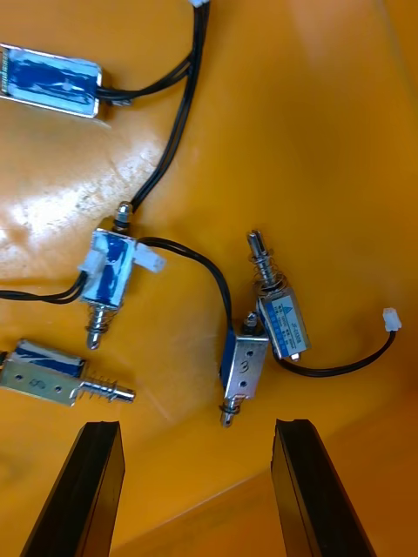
Compute the norm of the vector from the spot at pixel x=217, y=30 to the blue-and-white sticker located at x=286, y=325. Measure in centimetres. Roughly is fine. Number only. Answer: 11
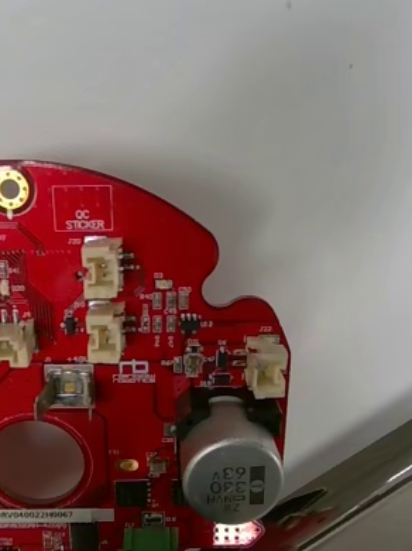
Compute the norm of the vector from the round red circuit board located at x=40, y=393 to the spot at pixel x=195, y=181. Measure in centimetres. Roughly is fine. Number only. Answer: 5
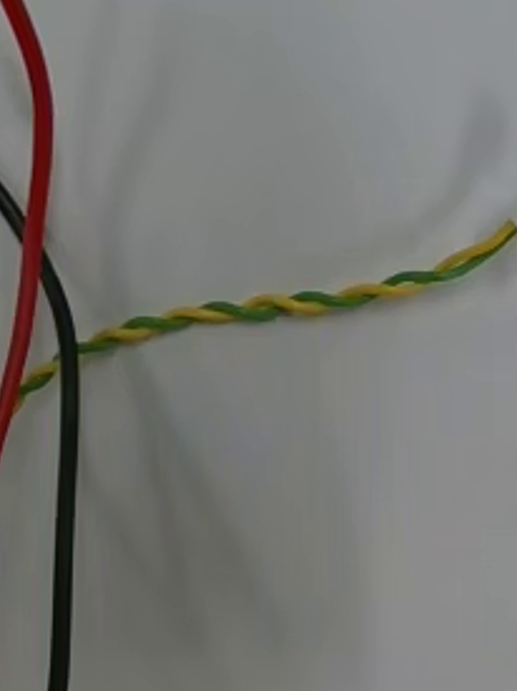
Compute the norm of the vector from the spot at pixel x=21, y=282 to the spot at pixel x=330, y=654. Measure in centimetres. Roughly is fine. Number only. Answer: 6
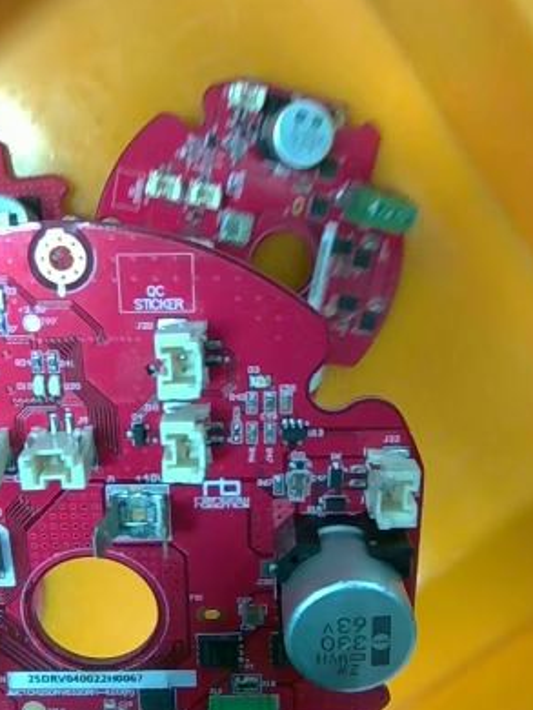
Compute the norm of the vector from the spot at pixel x=328, y=184 to the spot at pixel x=432, y=530. Measure in centimetres. Roughly is fine. Number only. Answer: 12
